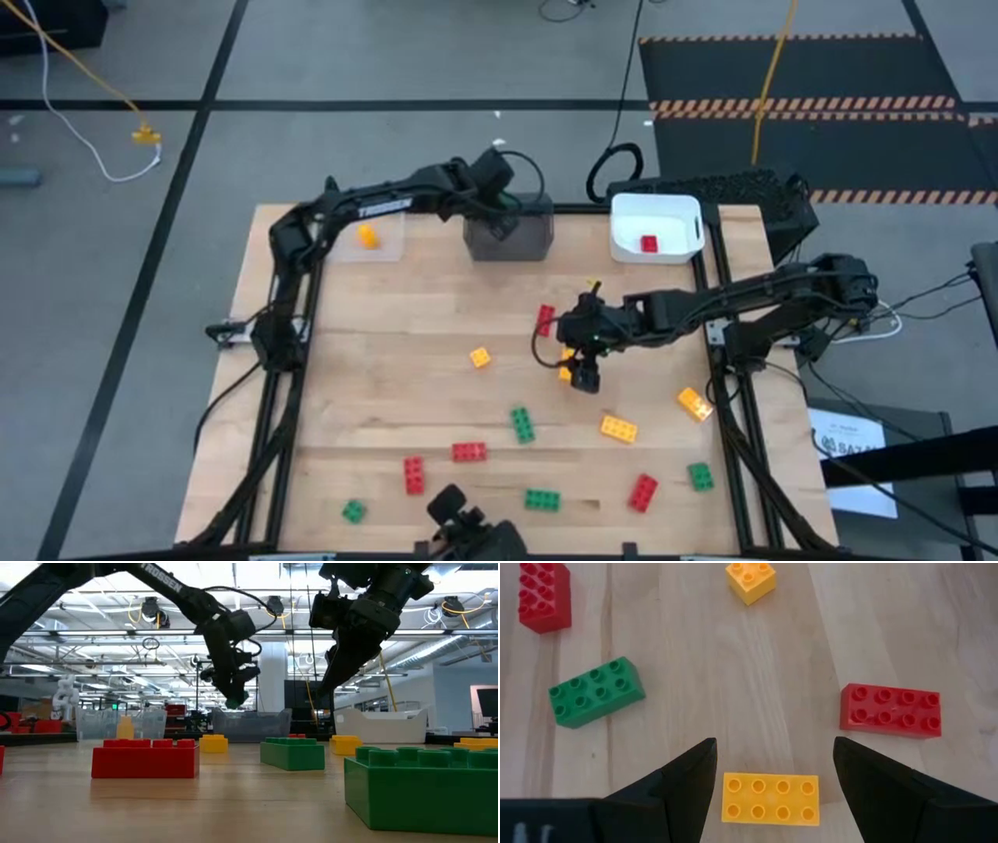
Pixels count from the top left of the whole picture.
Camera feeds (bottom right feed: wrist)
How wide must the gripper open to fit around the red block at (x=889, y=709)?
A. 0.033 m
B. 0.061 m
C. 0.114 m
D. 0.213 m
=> A.
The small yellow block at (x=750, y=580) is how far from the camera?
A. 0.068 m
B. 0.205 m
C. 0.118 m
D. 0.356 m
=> B.
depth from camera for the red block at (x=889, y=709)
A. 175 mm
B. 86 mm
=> A.
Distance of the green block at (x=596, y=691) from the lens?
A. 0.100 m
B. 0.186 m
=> B.
